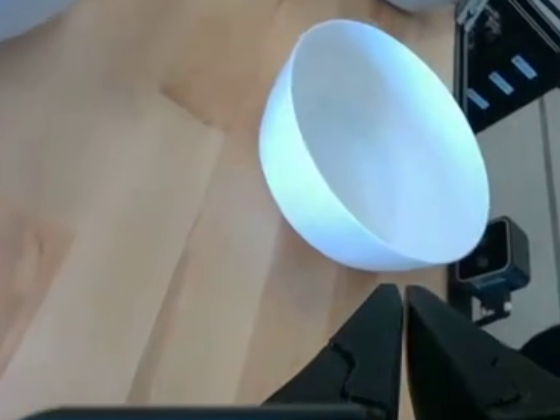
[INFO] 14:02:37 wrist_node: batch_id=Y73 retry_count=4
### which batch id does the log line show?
The batch id is Y73.

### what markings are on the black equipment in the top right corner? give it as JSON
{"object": "black equipment", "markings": "small pale rectangles"}

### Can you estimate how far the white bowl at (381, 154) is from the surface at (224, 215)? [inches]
5.5 inches

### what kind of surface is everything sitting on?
It's a light wooden surface with visible planks.

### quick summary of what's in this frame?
A plain white bowl appears tilted in view over a light wood surface, with dark gripper fingers at the bottom and some black equipment on the right.

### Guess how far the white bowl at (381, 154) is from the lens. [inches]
14.0 inches

